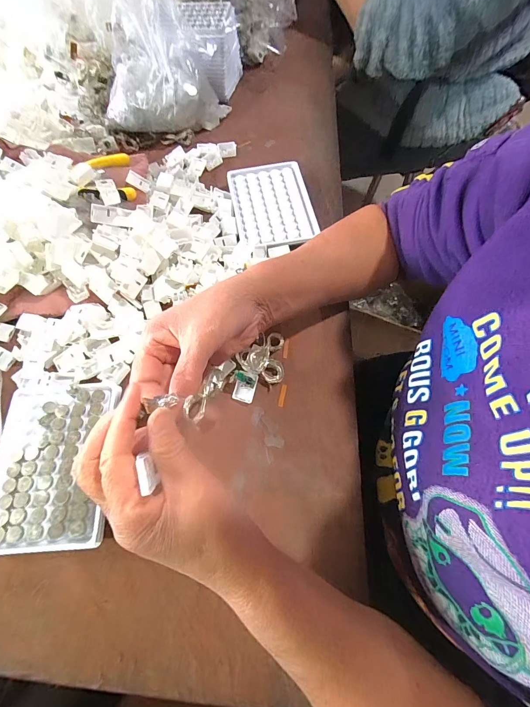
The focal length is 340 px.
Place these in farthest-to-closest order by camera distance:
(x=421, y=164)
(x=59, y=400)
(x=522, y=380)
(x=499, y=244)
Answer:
1. (x=421, y=164)
2. (x=59, y=400)
3. (x=499, y=244)
4. (x=522, y=380)

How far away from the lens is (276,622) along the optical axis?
0.204m

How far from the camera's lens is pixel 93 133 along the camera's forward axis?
463 mm

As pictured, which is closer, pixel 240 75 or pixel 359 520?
pixel 359 520

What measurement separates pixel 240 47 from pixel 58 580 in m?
0.735

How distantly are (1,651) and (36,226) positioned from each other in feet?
1.145

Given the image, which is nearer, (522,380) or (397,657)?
(522,380)

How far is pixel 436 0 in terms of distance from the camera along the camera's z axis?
19.07 inches

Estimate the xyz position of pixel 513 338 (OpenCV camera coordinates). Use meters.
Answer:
(0.149, -0.011, 0.207)

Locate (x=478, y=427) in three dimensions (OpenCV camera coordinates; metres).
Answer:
(0.138, 0.046, 0.229)

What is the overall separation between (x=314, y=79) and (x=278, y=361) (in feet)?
1.741

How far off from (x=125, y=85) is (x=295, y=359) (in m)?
0.444

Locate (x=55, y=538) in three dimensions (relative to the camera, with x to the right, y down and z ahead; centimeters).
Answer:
(-16.2, 14.0, 26.7)

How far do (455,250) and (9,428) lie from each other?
0.415m

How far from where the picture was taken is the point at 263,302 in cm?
25.9

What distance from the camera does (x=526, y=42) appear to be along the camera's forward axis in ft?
2.043

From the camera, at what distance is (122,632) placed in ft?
0.866

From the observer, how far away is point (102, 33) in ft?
1.562

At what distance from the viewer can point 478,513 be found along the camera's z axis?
0.196 m

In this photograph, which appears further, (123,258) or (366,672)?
(123,258)

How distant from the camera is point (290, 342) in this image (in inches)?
13.70

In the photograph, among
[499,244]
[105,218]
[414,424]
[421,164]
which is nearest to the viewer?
[499,244]

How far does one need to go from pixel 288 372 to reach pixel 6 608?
0.292 meters
